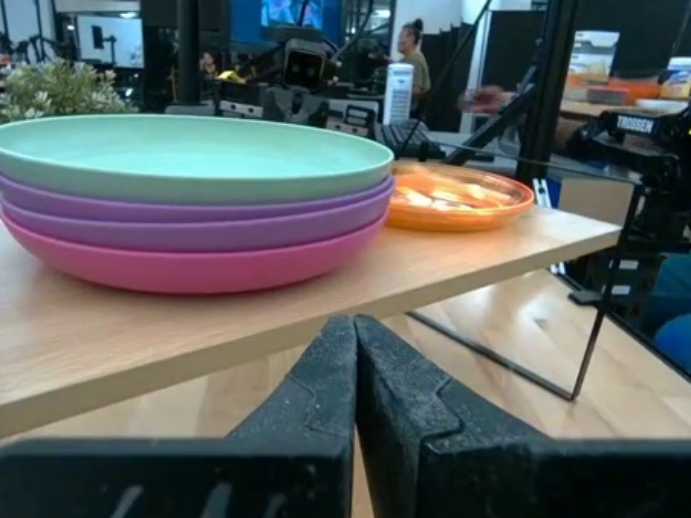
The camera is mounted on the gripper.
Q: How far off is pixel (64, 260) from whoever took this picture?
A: 6.9 inches.
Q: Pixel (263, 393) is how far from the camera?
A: 14.9 inches.
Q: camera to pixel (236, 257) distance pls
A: 6.9 inches.
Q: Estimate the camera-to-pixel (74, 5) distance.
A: 163.0 inches.
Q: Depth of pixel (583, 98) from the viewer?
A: 95.2 inches.
